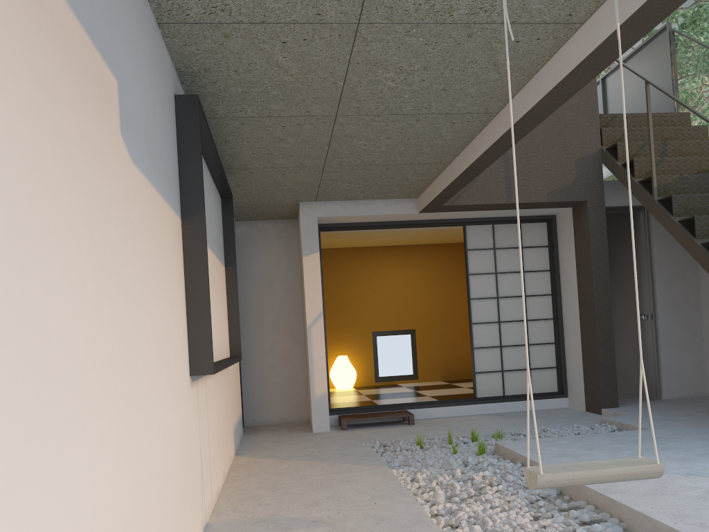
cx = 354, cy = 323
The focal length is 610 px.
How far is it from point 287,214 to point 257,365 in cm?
162

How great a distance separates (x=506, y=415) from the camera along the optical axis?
610cm

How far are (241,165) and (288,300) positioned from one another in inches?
90.0

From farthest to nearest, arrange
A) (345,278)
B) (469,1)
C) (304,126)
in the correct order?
(345,278), (304,126), (469,1)

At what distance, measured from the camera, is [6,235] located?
97 centimetres

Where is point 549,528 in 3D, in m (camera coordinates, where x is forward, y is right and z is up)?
(2.74, 0.87, -0.91)

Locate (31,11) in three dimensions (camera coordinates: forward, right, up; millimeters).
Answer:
(1127, -596, 576)

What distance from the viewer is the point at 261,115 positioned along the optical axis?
11.5 ft

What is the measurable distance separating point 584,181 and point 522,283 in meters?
4.19

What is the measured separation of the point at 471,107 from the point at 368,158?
3.58 ft

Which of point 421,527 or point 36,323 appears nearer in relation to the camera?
point 36,323

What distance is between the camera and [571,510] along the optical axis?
9.55 feet

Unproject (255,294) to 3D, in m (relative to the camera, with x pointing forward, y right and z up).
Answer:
(6.54, -1.06, 0.32)

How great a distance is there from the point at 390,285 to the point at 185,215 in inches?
254

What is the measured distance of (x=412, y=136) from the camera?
4.04 metres

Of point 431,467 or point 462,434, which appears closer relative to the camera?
point 431,467

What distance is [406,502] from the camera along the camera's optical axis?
3215 mm

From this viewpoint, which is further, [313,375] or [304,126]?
[313,375]

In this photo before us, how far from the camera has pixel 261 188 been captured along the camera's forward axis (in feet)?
17.0

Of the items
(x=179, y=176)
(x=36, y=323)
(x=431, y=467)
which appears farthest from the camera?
(x=431, y=467)

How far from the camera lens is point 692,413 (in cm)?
517

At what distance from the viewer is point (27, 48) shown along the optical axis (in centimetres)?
110

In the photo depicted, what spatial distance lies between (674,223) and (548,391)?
2317mm
